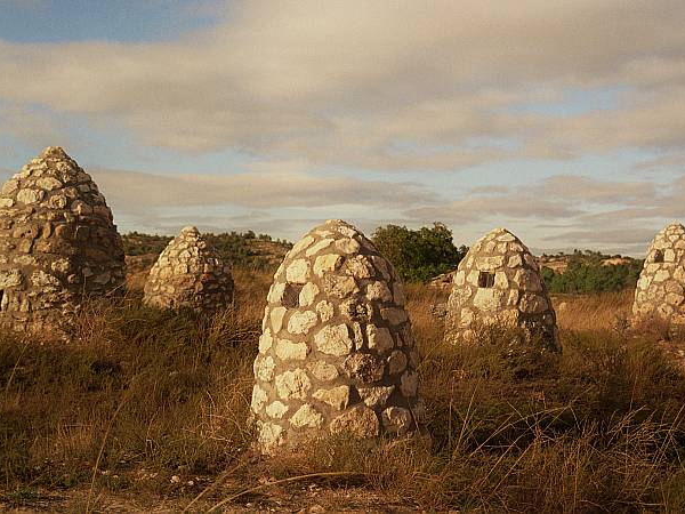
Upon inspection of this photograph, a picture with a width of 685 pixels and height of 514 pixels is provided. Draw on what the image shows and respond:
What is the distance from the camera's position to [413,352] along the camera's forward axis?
519cm

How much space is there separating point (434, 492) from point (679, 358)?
8968 millimetres

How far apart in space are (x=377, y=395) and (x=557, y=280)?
2451 centimetres

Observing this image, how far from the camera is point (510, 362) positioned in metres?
7.90

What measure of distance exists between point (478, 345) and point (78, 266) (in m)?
5.41

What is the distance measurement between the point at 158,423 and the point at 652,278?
1126cm

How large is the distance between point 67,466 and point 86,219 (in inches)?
205

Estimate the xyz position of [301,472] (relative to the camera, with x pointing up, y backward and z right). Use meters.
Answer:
(-1.44, -4.55, -0.27)

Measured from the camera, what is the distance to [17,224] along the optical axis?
30.2 ft

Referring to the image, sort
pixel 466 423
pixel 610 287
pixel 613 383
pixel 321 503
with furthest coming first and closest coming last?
1. pixel 610 287
2. pixel 613 383
3. pixel 466 423
4. pixel 321 503

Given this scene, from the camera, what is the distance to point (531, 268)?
9.00m

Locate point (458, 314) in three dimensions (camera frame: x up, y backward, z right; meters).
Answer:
(-0.79, -9.26, 1.59)

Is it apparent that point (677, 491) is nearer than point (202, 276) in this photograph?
Yes

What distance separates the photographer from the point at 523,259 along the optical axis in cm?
899

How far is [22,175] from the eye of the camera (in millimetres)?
9664

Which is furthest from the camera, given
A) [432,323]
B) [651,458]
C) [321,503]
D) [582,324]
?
[582,324]

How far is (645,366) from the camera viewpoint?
28.4ft

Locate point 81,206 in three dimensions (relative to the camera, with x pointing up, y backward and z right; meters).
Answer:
(0.70, -9.45, -3.58)

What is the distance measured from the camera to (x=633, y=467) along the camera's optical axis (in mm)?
5052

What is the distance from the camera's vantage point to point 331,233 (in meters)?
5.33

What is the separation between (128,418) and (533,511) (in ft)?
11.7

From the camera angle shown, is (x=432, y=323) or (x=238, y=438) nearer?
(x=238, y=438)

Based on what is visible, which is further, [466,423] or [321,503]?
[466,423]
